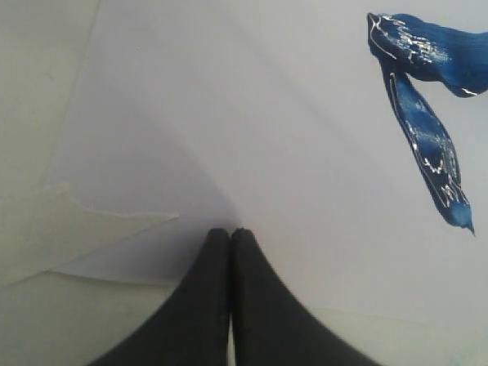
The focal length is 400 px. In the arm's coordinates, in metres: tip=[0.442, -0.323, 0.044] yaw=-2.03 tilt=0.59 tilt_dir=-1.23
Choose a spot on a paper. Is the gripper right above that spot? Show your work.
Paper: at (24, 238)
Where the gripper would land: (209, 249)
Offset right in the image ≈ -0.055 m
Offset up in the image ≈ 0.007 m
Image right, in the arm's axes = (cos(yaw), sin(yaw)) = (cos(-2.03), sin(-2.03)) = (-0.443, -0.896)
Image up, in the arm's axes = (-sin(yaw), cos(yaw)) = (0.896, -0.443)
Move = offset right · image right + offset up · image up = -0.055 · (-0.443, -0.896) + 0.007 · (0.896, -0.443) = (0.031, 0.046) m
Target = tip + move = (0.442, -0.323) + (0.031, 0.046) = (0.473, -0.277) m
Distance to move = √(0.031² + 0.046²) = 0.055 m
Lined up (within 0.02 m)? 0.055 ≥ 0.02, so no
